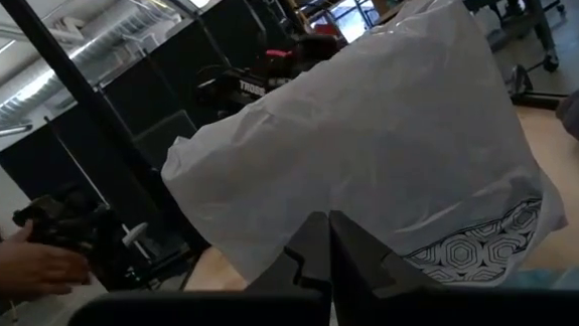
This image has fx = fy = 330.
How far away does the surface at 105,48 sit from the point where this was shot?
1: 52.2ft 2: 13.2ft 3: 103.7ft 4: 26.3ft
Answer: 2: 13.2ft
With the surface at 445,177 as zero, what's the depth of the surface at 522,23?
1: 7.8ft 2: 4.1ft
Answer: 1: 7.8ft
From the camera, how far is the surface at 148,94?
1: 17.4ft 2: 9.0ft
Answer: 2: 9.0ft
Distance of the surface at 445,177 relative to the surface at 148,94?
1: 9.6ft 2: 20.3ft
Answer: 1: 9.6ft
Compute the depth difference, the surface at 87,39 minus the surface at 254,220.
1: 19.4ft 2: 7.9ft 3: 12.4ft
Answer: 3: 12.4ft
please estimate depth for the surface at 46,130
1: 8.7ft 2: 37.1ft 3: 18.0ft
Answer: 1: 8.7ft
